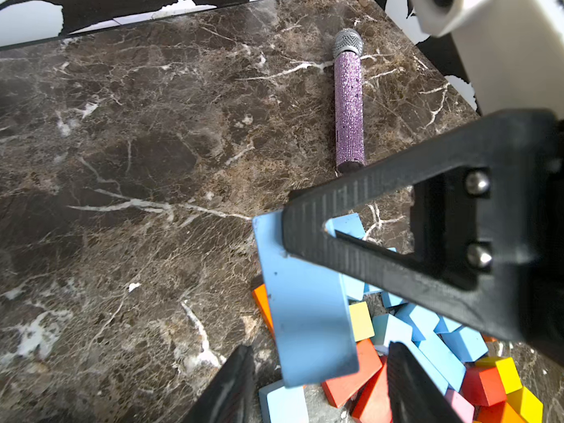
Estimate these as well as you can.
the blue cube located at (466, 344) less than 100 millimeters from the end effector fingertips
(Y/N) N
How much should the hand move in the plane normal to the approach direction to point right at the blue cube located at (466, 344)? right by 165 millimeters, down by 183 millimeters
